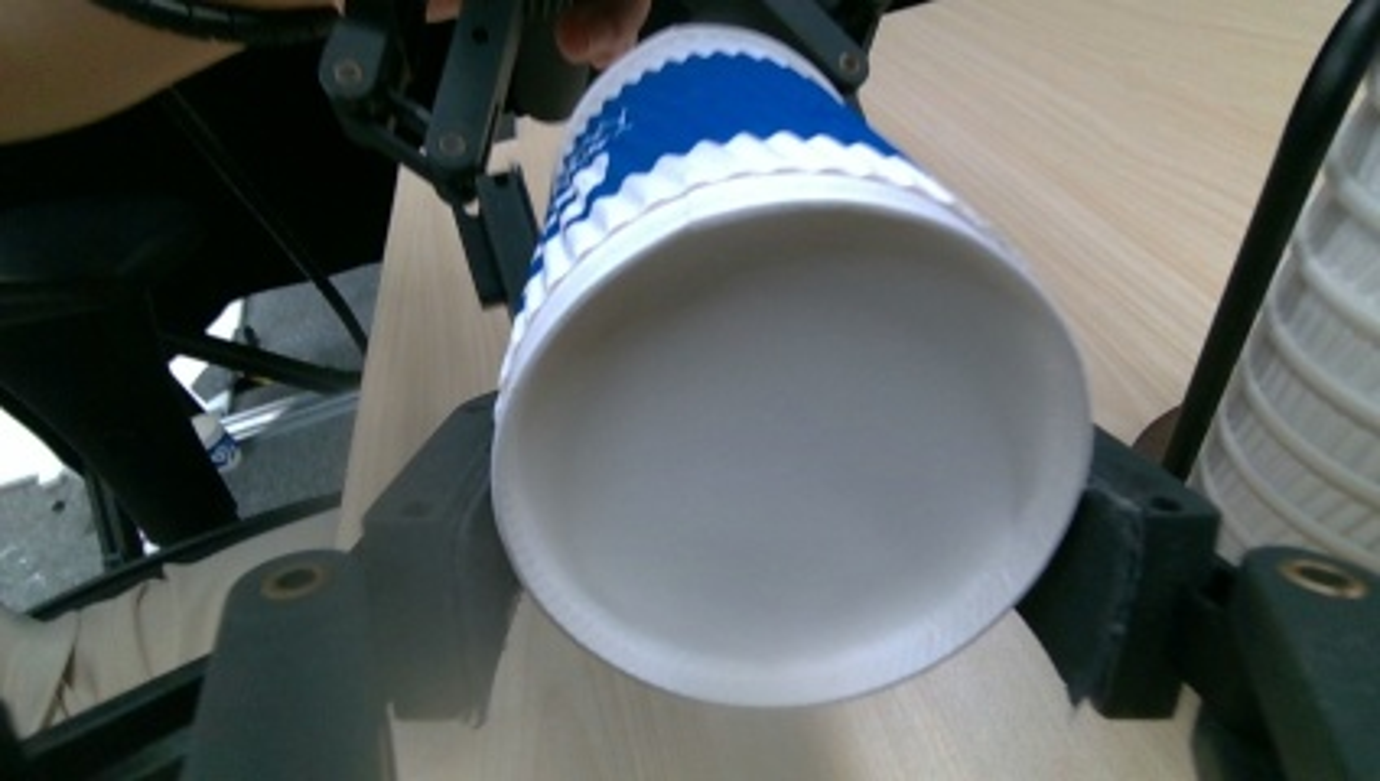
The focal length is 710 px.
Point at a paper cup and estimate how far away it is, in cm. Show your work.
Pixel: (792, 447)
Edge pixels: (554, 618), (942, 192)
Apparent span = √((942 - 554)² + (618 - 192)²) = 576 px
Physical span ≈ 5.8 cm
Depth = focal length · physical span / apparent span = 710 · 5.8 / 576 = 7.1 cm
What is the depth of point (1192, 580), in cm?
7.1
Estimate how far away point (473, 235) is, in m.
0.14
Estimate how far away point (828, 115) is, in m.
0.08
